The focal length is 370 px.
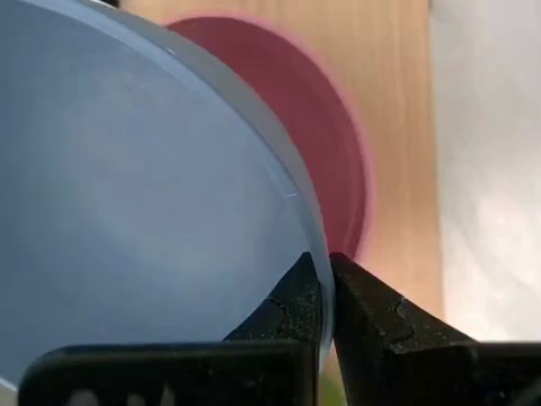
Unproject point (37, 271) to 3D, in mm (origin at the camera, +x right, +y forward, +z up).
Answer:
(-89, 143, -26)

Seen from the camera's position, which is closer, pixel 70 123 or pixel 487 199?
pixel 70 123

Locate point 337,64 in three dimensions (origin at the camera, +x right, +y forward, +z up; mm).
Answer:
(38, 204, 77)

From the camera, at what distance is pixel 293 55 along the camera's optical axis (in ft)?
0.70

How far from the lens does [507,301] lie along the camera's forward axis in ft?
1.03

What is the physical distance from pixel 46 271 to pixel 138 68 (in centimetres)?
9.0

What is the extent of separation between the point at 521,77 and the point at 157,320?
0.34 m

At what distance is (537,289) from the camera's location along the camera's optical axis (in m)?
0.30

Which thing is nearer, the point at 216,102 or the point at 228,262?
the point at 216,102

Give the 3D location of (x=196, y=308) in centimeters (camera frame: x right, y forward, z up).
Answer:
(-2.8, 13.9, -4.0)

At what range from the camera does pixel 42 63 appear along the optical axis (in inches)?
4.31

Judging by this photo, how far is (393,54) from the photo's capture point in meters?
0.19

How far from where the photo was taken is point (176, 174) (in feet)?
0.41

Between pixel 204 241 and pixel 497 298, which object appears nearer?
pixel 204 241

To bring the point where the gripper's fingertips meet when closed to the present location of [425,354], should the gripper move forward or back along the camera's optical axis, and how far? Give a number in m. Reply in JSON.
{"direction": "back", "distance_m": 0.064}

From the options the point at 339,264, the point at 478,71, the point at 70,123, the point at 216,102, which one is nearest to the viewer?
the point at 216,102

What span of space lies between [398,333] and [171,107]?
0.09 meters

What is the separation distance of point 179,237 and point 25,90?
66mm

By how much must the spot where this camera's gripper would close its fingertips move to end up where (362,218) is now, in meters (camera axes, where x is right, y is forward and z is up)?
(0.037, 0.099, 0.012)

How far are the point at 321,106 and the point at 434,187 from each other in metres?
0.08

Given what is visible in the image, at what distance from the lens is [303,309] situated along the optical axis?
0.07 m

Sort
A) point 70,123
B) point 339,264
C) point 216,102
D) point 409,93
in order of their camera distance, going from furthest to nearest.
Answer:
1. point 409,93
2. point 70,123
3. point 339,264
4. point 216,102

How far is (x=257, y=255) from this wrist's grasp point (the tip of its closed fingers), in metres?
0.03

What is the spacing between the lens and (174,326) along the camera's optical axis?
0.14 m

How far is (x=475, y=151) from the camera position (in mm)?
315

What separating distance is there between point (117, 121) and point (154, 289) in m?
0.06

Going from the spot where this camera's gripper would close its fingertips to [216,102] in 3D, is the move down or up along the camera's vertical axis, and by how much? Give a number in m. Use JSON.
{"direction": "up", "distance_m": 0.040}
